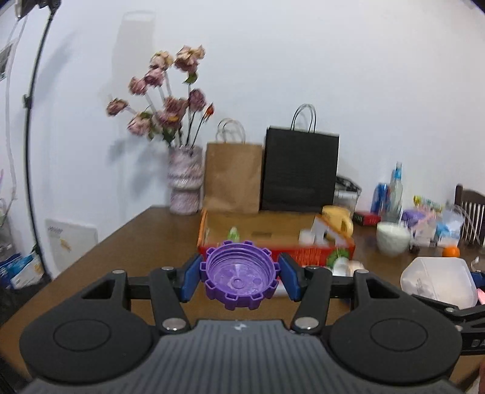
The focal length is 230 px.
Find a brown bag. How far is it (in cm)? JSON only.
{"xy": [233, 164], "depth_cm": 79.6}
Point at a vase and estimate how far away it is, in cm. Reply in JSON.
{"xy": [185, 170], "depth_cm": 74.2}
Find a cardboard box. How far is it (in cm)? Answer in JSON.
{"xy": [275, 232], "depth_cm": 64.5}
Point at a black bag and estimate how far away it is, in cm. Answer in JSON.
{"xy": [299, 177], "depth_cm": 74.7}
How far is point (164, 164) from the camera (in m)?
0.865
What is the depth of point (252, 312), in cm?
33.0
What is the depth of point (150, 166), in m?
0.869
